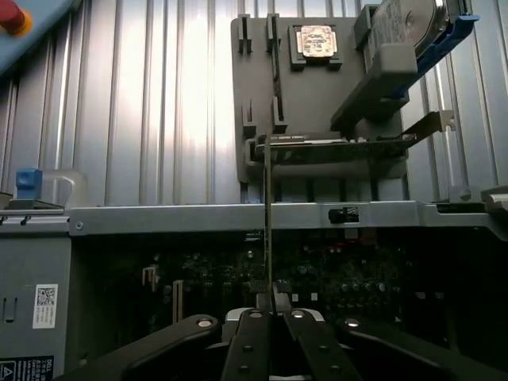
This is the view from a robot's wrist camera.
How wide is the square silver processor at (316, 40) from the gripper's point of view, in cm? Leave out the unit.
4.8
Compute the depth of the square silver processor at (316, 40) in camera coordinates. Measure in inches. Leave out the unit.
15.2
